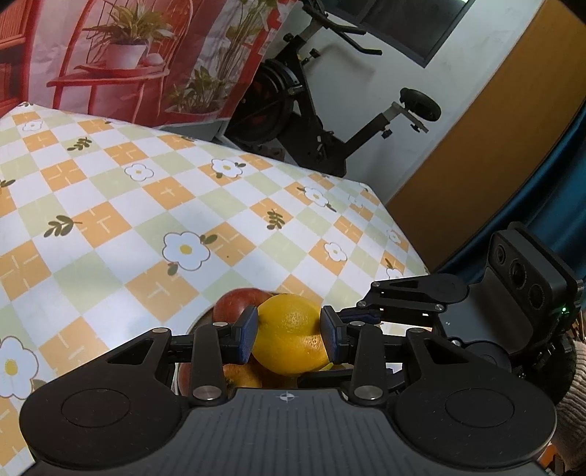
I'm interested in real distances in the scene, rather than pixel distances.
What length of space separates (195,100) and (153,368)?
1200 mm

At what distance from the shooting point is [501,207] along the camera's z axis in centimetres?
72.8

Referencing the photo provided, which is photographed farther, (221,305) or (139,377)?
(221,305)

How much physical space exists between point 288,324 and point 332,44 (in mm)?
1651

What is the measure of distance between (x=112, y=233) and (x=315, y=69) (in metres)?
1.55

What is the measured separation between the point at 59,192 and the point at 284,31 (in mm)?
1374

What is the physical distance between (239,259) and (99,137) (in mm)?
313

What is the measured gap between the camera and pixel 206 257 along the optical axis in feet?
1.00

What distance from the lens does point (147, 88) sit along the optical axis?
0.75m

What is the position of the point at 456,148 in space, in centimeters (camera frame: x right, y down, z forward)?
(56.2, -32.9, 74.2)

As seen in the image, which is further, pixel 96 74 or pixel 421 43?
pixel 421 43

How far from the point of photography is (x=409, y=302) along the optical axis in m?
0.20

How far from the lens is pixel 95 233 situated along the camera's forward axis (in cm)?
24.4

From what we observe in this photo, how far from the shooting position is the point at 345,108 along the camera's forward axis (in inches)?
54.25

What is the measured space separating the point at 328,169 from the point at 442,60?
2.973 feet

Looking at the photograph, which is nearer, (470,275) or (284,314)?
(284,314)

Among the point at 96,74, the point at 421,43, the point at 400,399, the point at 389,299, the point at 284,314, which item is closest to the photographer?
the point at 400,399

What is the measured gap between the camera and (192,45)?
0.75 metres

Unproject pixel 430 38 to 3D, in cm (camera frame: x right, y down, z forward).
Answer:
(78.9, -115.2, 102.5)

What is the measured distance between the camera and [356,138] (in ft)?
3.86

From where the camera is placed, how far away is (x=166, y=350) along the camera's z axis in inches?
3.32

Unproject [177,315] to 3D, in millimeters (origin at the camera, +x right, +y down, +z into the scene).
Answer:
(-104, 65, 239)

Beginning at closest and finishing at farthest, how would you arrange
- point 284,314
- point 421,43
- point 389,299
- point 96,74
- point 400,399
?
1. point 400,399
2. point 284,314
3. point 389,299
4. point 96,74
5. point 421,43
